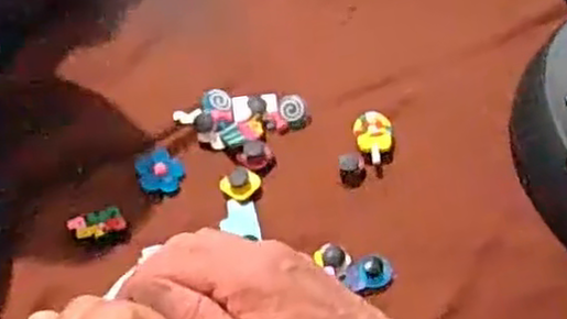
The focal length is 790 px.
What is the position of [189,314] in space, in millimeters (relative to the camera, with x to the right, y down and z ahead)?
(-38, 64, 336)

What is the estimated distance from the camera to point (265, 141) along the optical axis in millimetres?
460

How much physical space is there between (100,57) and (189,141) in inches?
3.30

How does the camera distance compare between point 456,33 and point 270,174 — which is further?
point 456,33

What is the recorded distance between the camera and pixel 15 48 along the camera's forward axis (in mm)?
471

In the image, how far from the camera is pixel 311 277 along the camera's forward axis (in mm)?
340

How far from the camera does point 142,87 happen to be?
1.627 ft

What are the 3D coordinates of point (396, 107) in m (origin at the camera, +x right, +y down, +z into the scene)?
(0.069, -0.032, 0.480)

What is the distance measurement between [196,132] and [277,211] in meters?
0.070

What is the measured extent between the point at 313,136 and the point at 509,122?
0.380 feet

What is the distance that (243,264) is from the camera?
0.345m

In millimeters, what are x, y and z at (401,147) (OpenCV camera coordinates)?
(69, -7, 461)

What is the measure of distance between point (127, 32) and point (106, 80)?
40 mm

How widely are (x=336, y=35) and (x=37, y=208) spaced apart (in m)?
0.210

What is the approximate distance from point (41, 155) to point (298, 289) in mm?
181

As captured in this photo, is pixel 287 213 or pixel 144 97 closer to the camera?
pixel 287 213

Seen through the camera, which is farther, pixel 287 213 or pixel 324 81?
pixel 324 81

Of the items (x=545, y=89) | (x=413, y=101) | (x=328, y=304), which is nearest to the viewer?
(x=328, y=304)

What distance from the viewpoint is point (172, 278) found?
34.9cm

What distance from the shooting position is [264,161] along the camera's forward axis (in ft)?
1.475

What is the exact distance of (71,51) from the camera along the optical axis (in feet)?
1.621

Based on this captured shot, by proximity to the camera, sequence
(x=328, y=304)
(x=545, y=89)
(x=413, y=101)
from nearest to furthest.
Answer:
(x=328, y=304) < (x=545, y=89) < (x=413, y=101)

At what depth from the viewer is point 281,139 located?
465 millimetres
